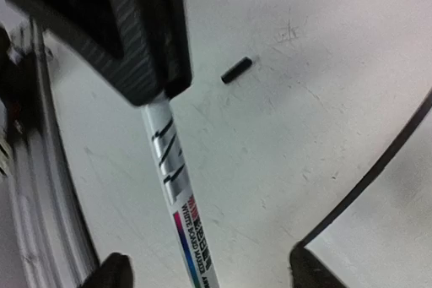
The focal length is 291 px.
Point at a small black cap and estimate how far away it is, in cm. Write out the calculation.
Position in the image: (235, 69)
Edge pixels: (222, 81), (251, 59)
Apparent size = √((251 - 222)² + (81 - 59)²) = 36 px
Actual size ≈ 4.6 cm
Distance = focal length × actual size / apparent size = 291 × 4.6 / 36 = 37.2 cm
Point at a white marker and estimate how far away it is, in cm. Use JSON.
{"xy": [187, 222], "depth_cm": 9.5}
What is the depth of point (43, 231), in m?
0.295
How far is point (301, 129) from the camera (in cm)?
29.9
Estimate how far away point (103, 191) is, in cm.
31.6
